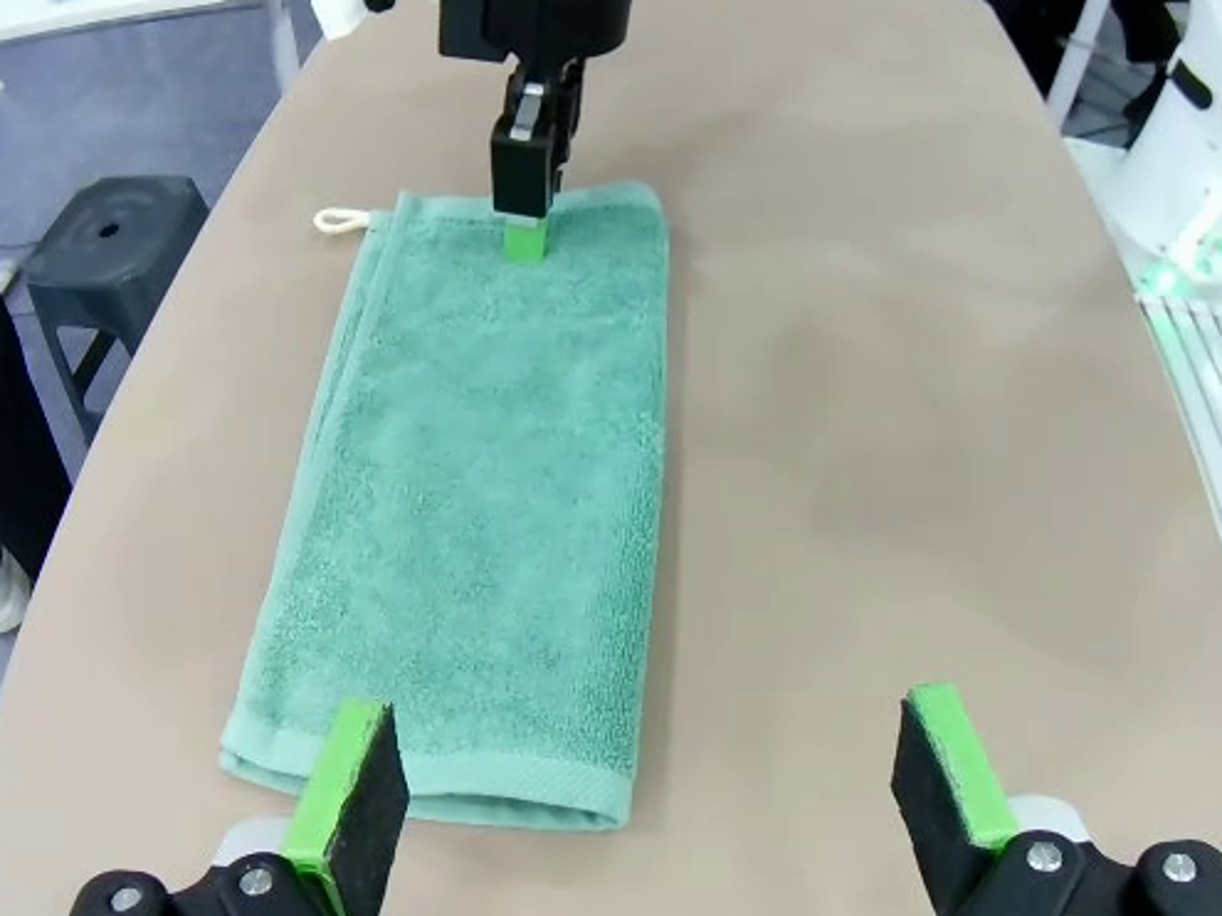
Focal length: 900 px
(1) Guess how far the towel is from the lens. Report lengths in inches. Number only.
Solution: 15.4
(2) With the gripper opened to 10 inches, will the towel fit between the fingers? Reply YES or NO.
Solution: YES
